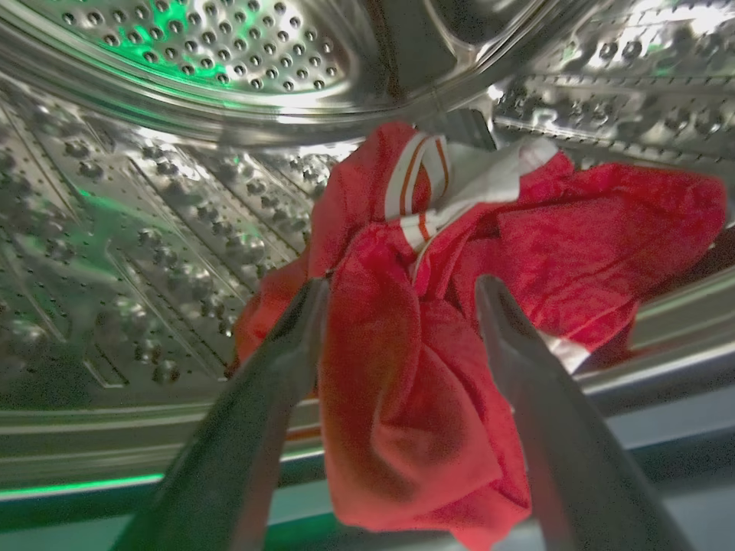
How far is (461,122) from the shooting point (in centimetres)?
33.4

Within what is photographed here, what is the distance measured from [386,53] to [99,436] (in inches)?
12.89

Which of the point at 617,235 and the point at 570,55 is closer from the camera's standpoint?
the point at 617,235

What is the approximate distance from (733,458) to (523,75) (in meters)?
0.324

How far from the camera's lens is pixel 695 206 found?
0.155 metres

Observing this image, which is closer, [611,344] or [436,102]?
[611,344]

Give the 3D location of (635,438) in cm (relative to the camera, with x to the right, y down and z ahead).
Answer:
(8.8, 5.4, 11.6)

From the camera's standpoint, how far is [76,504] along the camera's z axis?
0.116 m

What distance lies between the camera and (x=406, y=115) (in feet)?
1.184

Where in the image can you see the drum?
(115,230)

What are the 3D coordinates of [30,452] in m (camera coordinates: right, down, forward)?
(-0.097, 0.051, 0.116)

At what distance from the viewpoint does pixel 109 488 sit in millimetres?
122

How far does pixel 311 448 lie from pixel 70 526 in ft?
0.232

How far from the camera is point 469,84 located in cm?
34.2

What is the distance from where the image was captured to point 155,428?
137mm

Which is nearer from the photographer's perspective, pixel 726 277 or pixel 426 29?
pixel 726 277

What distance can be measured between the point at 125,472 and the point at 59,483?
0.054 ft

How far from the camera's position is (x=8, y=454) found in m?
0.113

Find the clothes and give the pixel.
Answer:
(520, 245)
